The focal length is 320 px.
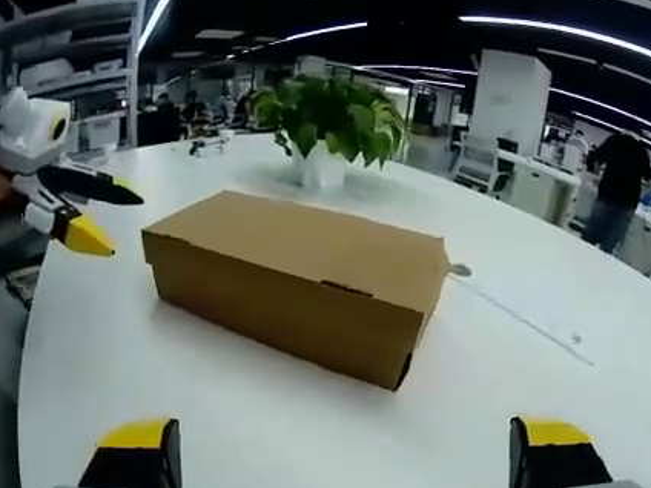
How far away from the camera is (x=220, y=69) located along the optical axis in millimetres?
5872

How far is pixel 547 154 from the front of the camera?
432.4 centimetres

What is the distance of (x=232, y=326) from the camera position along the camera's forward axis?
1.022ft

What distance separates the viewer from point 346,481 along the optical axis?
177mm

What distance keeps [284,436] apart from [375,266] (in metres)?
0.157

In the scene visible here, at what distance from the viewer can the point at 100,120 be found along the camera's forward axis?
5.845 ft

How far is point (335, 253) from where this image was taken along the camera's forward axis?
28.6 centimetres

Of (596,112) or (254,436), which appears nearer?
(254,436)

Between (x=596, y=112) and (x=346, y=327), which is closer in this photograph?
(x=346, y=327)

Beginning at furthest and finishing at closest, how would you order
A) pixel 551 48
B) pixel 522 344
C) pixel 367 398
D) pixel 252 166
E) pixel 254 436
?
pixel 551 48
pixel 252 166
pixel 522 344
pixel 367 398
pixel 254 436

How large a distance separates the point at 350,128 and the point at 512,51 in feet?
18.205

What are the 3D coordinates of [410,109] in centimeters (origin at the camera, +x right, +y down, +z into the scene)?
(156.1, -258.1, 562.0)

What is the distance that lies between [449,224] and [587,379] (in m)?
0.454

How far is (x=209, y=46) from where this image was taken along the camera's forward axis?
5.549 meters

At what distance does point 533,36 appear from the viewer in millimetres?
3299

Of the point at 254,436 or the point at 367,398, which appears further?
the point at 367,398

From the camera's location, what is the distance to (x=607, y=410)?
21.2cm

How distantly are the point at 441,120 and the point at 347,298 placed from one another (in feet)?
20.702

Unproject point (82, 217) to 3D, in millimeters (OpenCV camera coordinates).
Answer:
(-226, -32, 238)

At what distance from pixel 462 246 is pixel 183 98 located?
6847mm

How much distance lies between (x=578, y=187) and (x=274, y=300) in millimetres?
3139

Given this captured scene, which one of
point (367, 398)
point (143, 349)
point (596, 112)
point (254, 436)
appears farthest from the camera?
point (596, 112)

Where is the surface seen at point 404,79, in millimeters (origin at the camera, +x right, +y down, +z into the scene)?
(1485, -3286, 5650)
